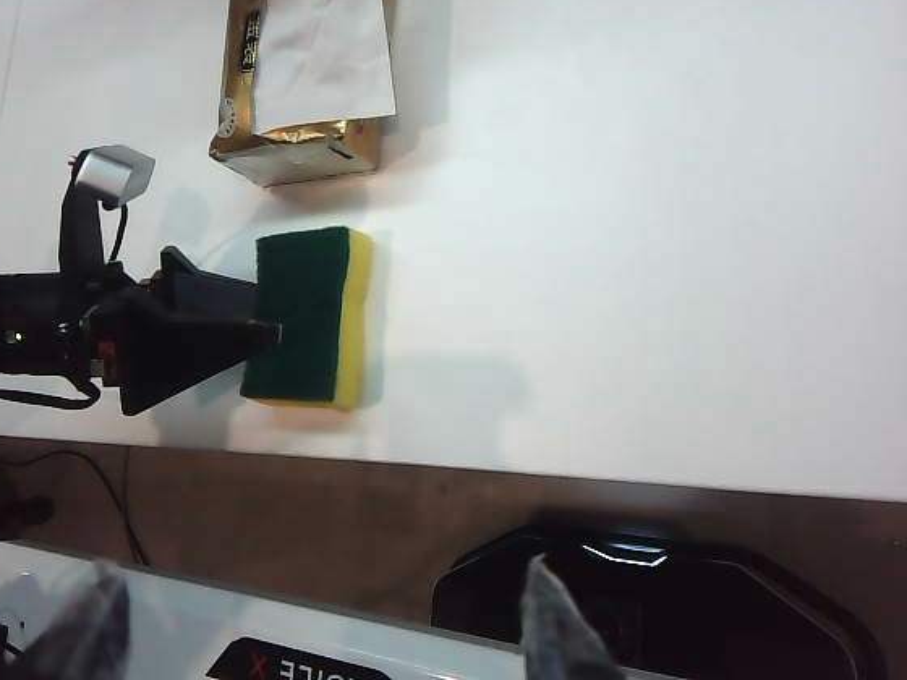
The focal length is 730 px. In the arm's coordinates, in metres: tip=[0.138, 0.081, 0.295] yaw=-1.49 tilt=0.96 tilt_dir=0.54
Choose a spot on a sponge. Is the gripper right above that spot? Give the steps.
Sponge: at (308, 316)
Where the gripper would land: (836, 515)
Gap right in the picture ≈ -0.208 m
Gap up in the picture ≈ 0.109 m
Picture right, in the arm's axes = (cos(yaw), sin(yaw)) = (cos(-1.49), sin(-1.49)) = (0.081, -0.997)
Picture up, in the arm's axes = (-sin(yaw), cos(yaw)) = (0.997, 0.081)
Move = gap right × picture right + gap up × picture up = -0.208 × (0.081, -0.997) + 0.109 × (0.997, 0.081) = (0.092, 0.216) m
Goal = tip + move = (0.138, 0.081) + (0.092, 0.216) = (0.230, 0.297) m
Length of the move = √(0.092² + 0.216²) = 0.235 m
Lined up (within 0.02 m)? 0.235 ≥ 0.02, so no
